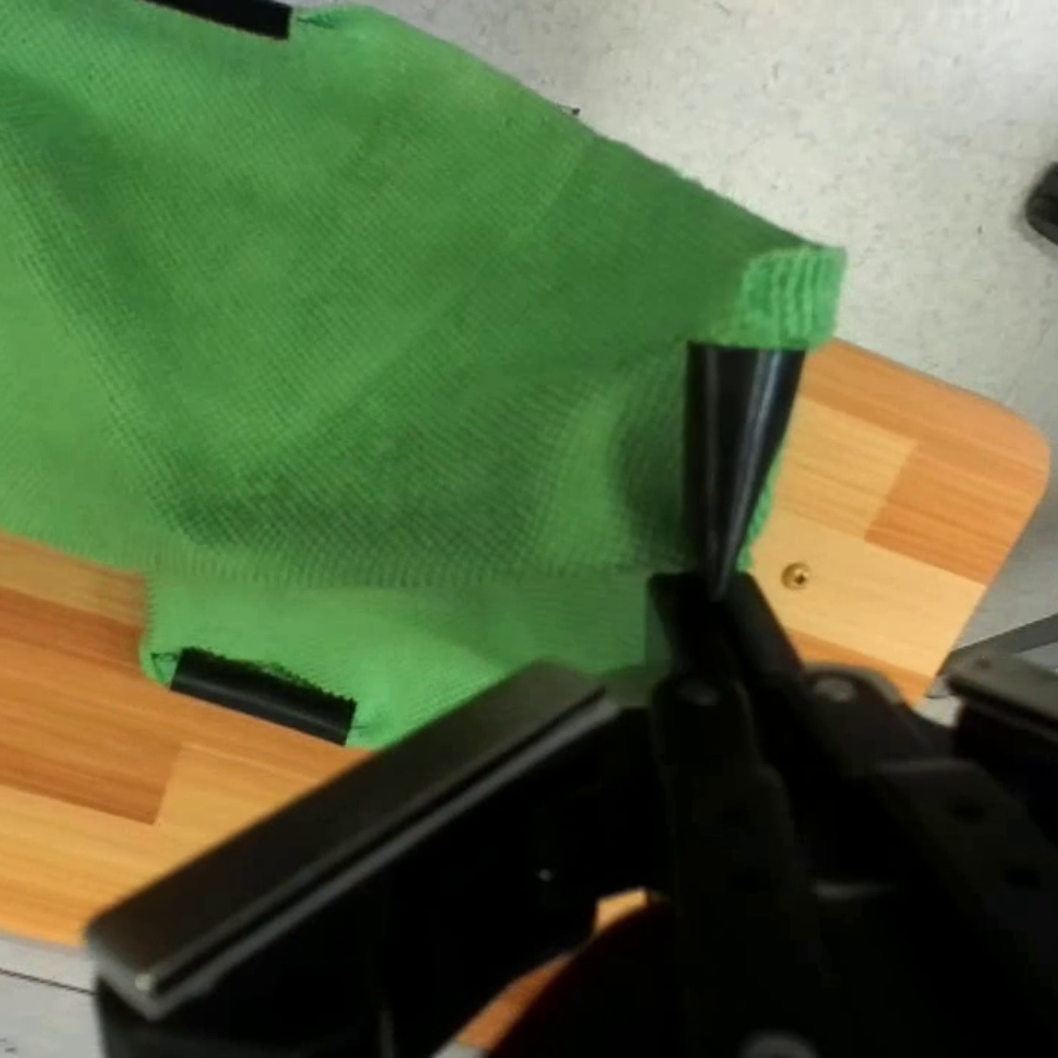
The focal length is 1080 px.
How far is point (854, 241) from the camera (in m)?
0.868
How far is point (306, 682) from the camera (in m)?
0.290
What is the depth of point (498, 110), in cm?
23.5
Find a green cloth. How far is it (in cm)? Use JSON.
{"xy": [204, 291], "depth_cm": 23.8}
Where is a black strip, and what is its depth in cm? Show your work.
Location: (212, 678)
Endpoints: (177, 667), (350, 723)
Apparent size = √((350 - 177)² + (723 - 667)²) = 182 px
Real size ≈ 4.8 cm
Depth = focal length · real size / apparent size = 1080 · 4.8 / 182 = 28.5 cm
